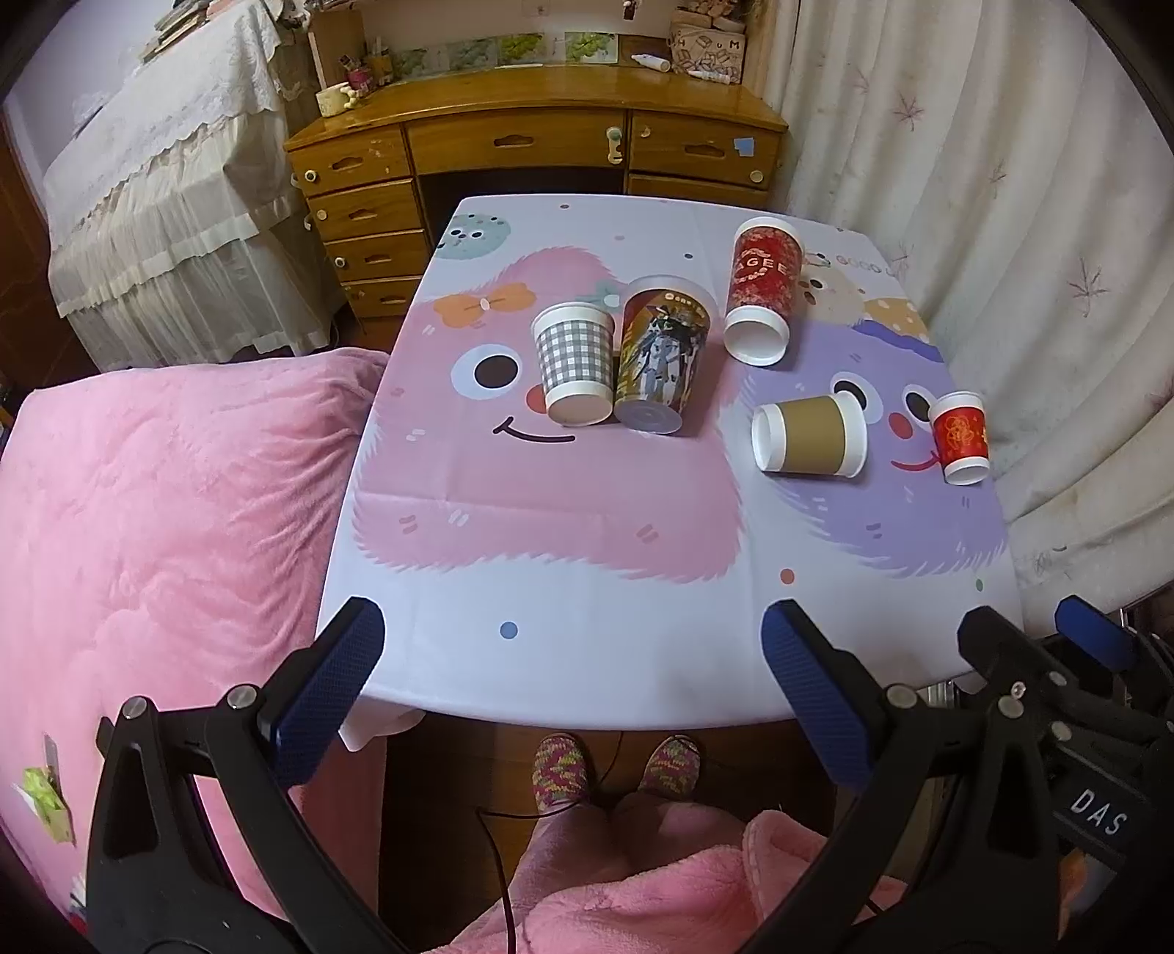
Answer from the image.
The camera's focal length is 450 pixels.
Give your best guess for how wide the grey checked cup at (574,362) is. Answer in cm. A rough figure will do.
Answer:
around 6 centimeters
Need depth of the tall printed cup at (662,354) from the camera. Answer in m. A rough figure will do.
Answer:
around 0.34 meters
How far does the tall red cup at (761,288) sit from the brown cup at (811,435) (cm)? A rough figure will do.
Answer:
around 16 centimeters
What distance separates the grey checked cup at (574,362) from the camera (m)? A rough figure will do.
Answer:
around 0.35 meters
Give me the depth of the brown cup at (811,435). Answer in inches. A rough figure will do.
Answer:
around 13 inches
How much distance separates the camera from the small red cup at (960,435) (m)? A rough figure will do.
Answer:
around 0.32 meters
